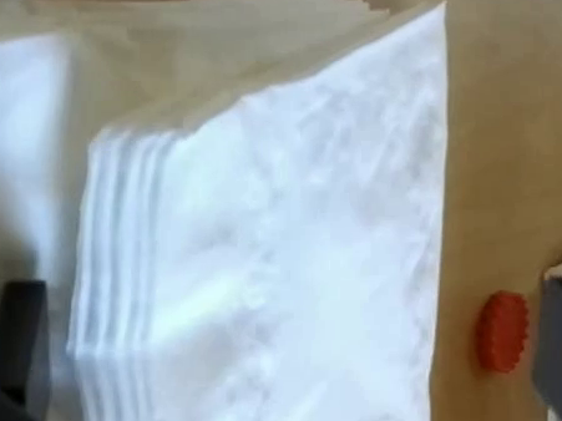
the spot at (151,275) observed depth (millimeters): 148
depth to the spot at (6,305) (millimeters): 140
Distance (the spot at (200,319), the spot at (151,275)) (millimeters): 19
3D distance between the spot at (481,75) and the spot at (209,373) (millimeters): 192
